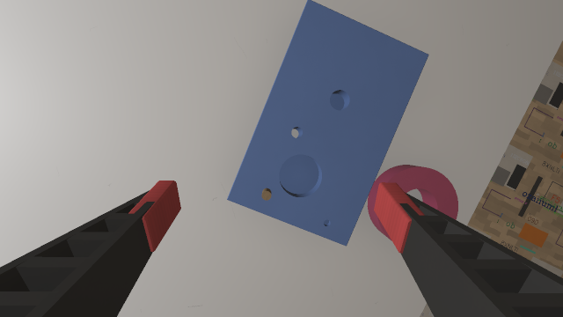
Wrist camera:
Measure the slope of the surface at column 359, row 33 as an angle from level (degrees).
0
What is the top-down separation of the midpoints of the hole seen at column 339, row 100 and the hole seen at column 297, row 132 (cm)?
3.9
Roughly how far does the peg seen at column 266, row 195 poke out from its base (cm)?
1.0
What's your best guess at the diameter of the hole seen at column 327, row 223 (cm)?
0.5
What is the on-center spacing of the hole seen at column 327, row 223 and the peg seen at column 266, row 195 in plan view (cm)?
5.1
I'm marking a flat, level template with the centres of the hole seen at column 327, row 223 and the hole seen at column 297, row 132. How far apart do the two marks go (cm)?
7.2
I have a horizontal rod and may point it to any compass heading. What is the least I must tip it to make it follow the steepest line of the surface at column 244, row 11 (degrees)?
0
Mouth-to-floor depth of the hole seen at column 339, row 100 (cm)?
1.3
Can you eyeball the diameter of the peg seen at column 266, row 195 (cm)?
0.7
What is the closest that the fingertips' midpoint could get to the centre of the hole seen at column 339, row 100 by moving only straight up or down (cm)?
7.3
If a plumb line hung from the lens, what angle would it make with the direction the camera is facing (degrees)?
5
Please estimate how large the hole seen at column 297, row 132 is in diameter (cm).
0.8
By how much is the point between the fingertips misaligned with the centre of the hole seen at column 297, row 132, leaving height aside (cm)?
3.6
